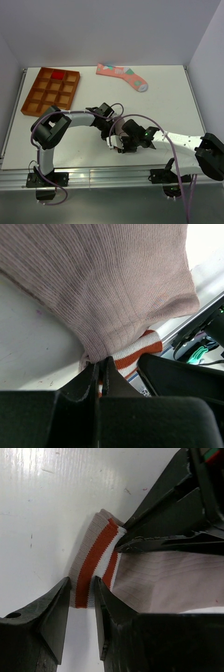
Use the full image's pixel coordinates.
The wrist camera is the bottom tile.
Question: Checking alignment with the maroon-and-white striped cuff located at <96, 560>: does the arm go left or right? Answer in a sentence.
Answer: To reach the maroon-and-white striped cuff located at <96, 560>, the hand has to go right.

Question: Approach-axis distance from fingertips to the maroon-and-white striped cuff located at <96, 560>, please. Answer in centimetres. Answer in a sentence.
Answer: The forward distance from the fingertips along the approach axis to the maroon-and-white striped cuff located at <96, 560> is 1.4 centimetres.

